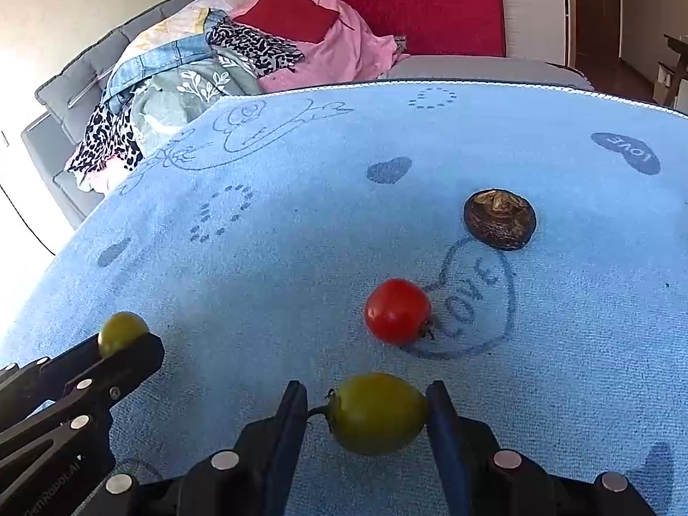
If a reach ended at the dark brown wrinkled fruit at pixel column 500, row 219 instead of the oval green tomato at pixel column 379, row 415, which way must the arm go to fix it, left or right?
left

If the image were flipped so that left becomes right, which side of the oval green tomato at pixel column 379, row 415 would the dark brown wrinkled fruit at pixel column 500, row 219 be on, left or right?
left

Moving the dark brown wrinkled fruit at pixel column 500, row 219 and the oval green tomato at pixel column 379, row 415 only sideways so that one eclipses the other as seen from the camera, which does the eclipsing, the oval green tomato at pixel column 379, row 415 or the dark brown wrinkled fruit at pixel column 500, row 219?
the oval green tomato

